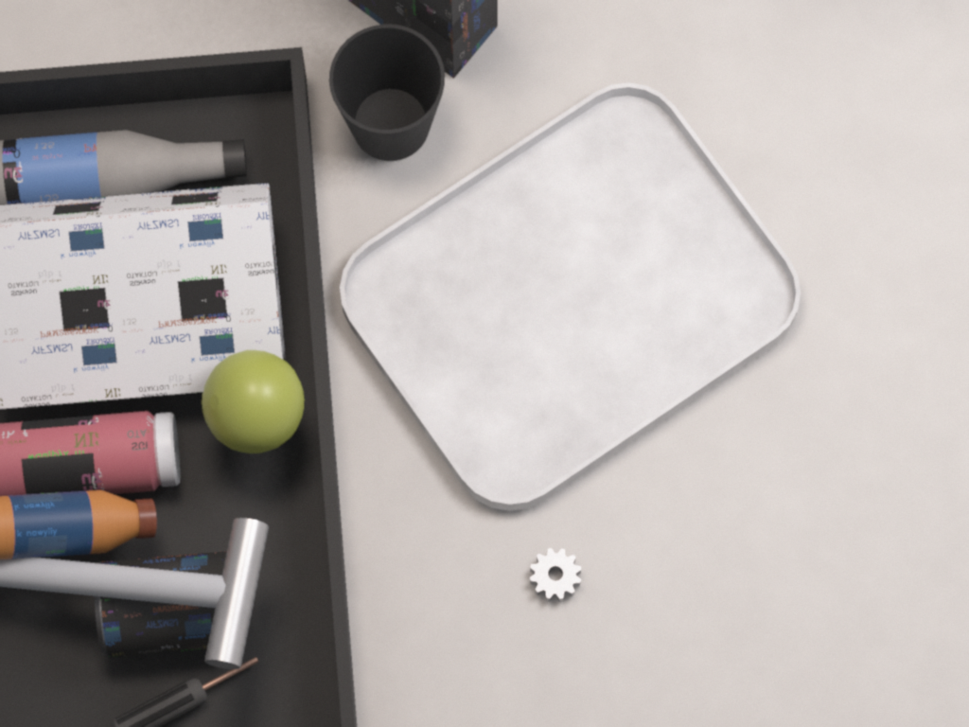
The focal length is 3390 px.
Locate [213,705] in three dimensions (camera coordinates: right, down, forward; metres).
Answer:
(-0.211, 0.266, 2.639)

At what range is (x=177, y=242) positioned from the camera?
2.62m

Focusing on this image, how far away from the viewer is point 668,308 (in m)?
2.72

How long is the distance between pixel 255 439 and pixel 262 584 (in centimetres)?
14.0

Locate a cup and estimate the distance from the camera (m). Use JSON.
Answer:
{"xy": [387, 89], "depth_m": 2.773}

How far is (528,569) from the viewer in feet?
8.76

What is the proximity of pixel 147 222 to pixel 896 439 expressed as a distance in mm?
617

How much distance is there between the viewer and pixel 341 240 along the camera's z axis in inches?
107.98

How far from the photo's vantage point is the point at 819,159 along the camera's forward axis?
2761mm

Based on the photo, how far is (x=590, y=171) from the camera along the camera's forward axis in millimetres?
2755

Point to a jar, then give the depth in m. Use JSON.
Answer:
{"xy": [90, 454], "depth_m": 2.629}

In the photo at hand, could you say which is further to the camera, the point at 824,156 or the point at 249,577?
the point at 824,156

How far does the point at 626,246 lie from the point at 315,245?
0.26 meters

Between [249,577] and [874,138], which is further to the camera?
[874,138]

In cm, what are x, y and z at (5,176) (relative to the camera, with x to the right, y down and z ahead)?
(-38.0, -14.8, 269.3)

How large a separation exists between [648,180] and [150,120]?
0.41m

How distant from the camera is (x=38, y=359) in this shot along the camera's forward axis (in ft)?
8.65

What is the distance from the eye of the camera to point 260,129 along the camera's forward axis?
108.86 inches
